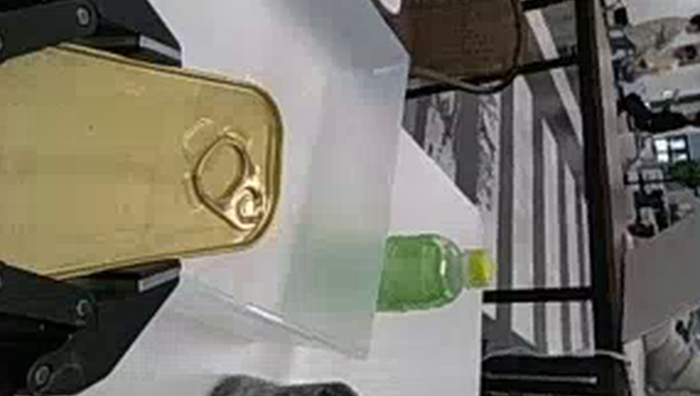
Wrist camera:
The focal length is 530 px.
What's the z-distance of pixel (x=217, y=188) from the camera, in centimetres? Round it.
17 centimetres.

The can at (x=114, y=158) is how far from the camera, in centimetres? Round it.
14 centimetres.

Any idea how far pixel (x=288, y=126) is from the can at (x=114, y=158), in centimetres? Round it.
32 centimetres.

Nearer to camera: pixel (x=595, y=52), or pixel (x=143, y=183)?
Pixel (x=143, y=183).

distance from pixel (x=627, y=348) to pixel (x=217, y=188), in centimetres? Round it.
109 centimetres.

How far is pixel (x=377, y=50) from pixel (x=588, y=141), in centimetres? Round it.
100 centimetres.

Determine whether pixel (x=588, y=141) or pixel (x=627, y=348) is closer to the camera.
Pixel (x=627, y=348).

How far does the camera sit from pixel (x=288, y=126), in centimetres? Round it.
46 centimetres.

